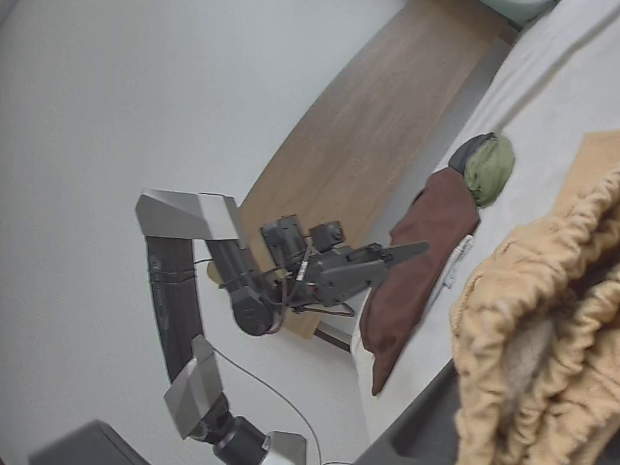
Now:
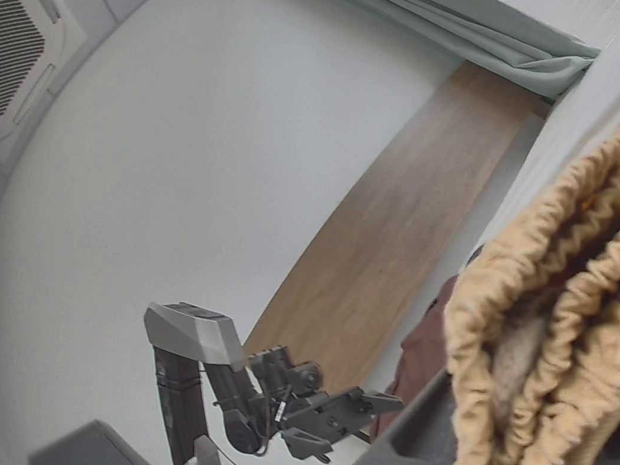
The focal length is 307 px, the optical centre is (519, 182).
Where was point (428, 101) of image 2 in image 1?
[398, 14]
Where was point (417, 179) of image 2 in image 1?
[387, 89]
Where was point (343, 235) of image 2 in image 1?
[312, 141]
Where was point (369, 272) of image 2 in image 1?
[339, 178]
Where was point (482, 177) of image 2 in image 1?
[449, 91]
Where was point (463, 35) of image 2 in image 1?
out of view
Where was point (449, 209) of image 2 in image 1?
[418, 119]
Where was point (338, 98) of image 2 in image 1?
[305, 5]
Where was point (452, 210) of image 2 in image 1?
[421, 120]
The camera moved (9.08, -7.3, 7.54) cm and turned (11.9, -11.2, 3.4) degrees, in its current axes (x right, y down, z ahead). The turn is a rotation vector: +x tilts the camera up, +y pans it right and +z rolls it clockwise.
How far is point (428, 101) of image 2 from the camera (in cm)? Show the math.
Match in image 1: (398, 14)
Lens distortion: too large to triangulate
Depth ≈ 120.0 cm
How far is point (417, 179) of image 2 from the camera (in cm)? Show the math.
Match in image 1: (387, 89)
Lens distortion: too large to triangulate
Depth ≈ 106.2 cm
